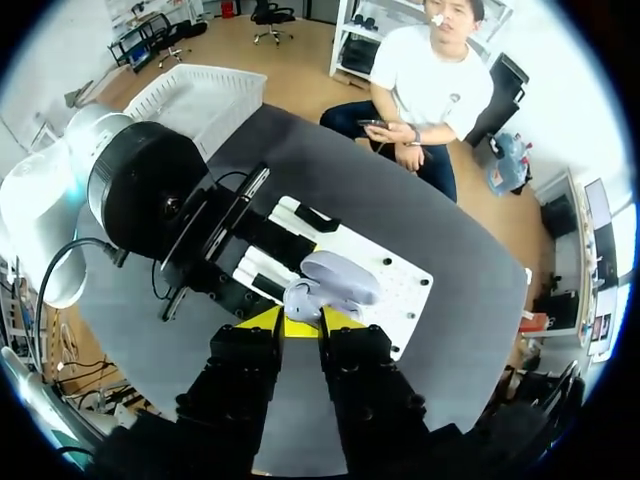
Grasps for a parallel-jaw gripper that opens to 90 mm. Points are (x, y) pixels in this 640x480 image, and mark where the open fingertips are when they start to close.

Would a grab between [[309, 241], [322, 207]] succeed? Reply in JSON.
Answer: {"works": true}

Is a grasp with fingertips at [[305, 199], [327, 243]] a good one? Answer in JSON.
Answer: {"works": false, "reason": "slips"}

